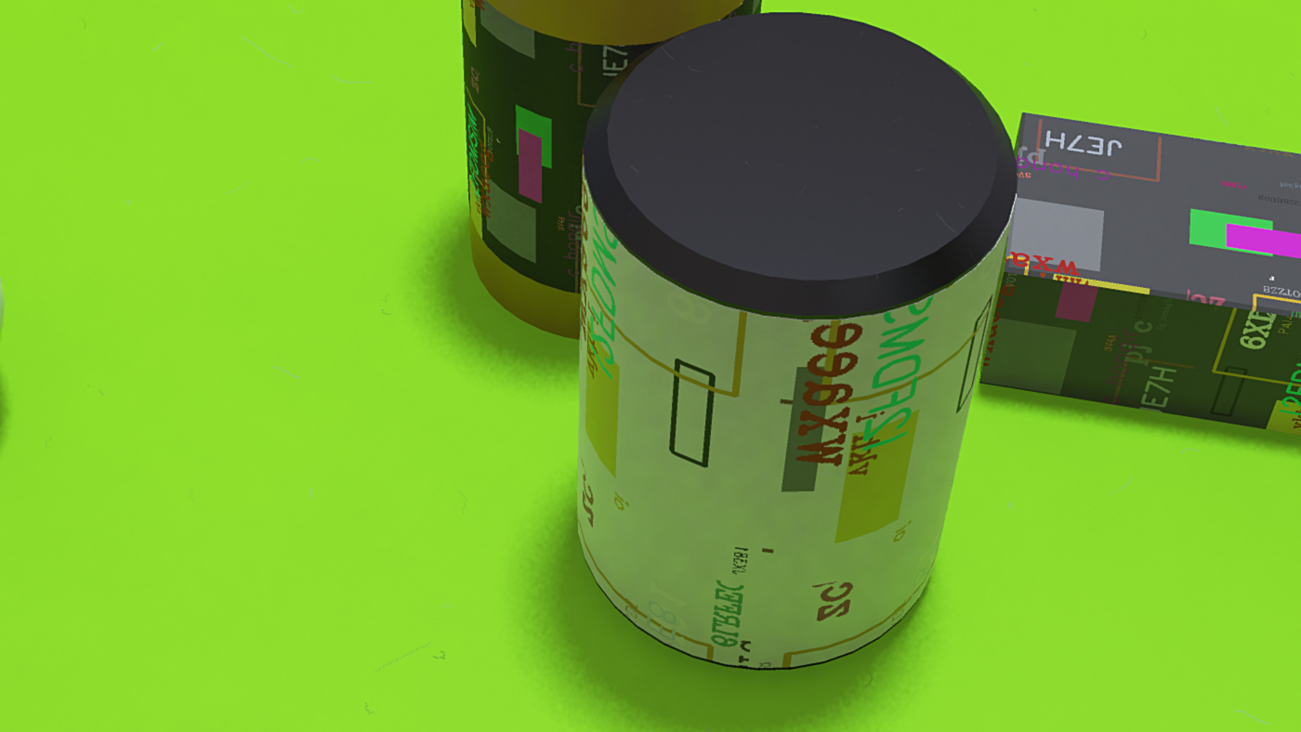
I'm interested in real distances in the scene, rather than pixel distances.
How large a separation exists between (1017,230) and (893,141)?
98mm

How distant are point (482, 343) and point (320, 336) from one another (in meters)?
0.036

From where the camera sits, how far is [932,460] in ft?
1.316

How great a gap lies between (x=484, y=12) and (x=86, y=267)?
12.3cm

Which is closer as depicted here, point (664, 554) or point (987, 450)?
point (664, 554)

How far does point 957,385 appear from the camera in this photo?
15.35 inches

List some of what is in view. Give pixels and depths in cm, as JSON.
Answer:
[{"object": "can", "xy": [781, 330], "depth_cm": 35.8}]

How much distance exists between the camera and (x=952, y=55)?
1.834ft

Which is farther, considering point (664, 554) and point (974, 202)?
point (664, 554)

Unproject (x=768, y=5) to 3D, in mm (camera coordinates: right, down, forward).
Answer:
(30, -92, 569)

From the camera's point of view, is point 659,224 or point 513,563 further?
point 513,563

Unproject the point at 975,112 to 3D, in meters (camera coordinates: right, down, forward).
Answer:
(0.056, -0.043, 0.382)

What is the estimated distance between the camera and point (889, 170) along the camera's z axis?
37.2 cm

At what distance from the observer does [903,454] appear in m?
0.391

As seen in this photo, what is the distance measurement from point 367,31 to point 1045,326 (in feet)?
0.633

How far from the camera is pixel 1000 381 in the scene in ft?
1.590

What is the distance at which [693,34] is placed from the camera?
0.393 meters

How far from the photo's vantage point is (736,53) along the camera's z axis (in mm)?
390
